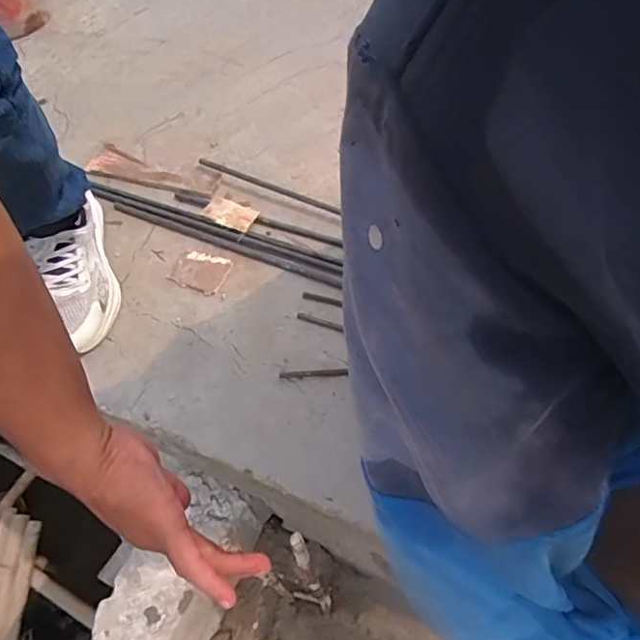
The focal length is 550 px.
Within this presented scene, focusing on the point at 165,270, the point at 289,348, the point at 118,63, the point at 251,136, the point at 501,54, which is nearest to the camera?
the point at 501,54

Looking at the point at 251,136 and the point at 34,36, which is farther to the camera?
the point at 34,36

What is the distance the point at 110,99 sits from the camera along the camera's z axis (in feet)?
3.24

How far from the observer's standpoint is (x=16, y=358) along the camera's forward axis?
0.29m

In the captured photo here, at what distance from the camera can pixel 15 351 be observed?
0.29m

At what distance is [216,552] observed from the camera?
371mm

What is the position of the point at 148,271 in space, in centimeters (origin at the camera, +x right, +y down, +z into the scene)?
(-24.5, -7.0, 79.1)

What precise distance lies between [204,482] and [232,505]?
48 millimetres

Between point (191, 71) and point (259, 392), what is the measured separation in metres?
0.69

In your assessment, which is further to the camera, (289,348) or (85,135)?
(85,135)

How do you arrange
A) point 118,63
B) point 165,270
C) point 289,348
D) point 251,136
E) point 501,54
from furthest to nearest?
1. point 118,63
2. point 251,136
3. point 165,270
4. point 289,348
5. point 501,54

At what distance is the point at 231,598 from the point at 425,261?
0.28m

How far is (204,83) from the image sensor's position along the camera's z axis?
1020mm

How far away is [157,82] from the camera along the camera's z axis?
1.01 m

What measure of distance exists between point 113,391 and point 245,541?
0.33 metres

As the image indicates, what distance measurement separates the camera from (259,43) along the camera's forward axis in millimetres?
1075

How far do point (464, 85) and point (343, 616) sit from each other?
2.760 feet

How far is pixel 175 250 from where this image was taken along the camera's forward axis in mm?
798

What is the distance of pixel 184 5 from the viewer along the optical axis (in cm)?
115.7

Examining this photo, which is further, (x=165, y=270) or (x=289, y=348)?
(x=165, y=270)

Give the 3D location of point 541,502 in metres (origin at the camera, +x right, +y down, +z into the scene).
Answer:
(0.084, 0.069, 0.208)

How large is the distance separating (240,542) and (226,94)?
759 mm

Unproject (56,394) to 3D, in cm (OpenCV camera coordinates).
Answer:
(-14.6, 4.2, 31.0)
